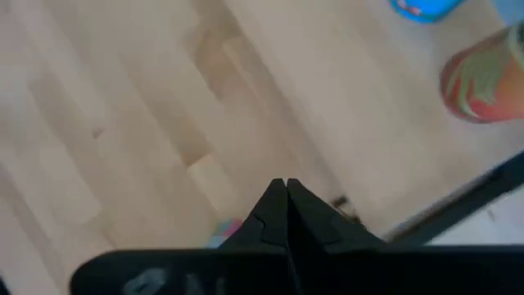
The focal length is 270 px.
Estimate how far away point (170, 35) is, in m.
0.391
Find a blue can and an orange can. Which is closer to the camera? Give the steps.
Blue can: at (422, 13), depth ≈ 21.5 cm
Orange can: at (483, 73), depth ≈ 17.8 cm
Depths: 17.8 < 21.5
Closer: orange can
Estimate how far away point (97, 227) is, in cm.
39.2
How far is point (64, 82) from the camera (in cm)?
39.9
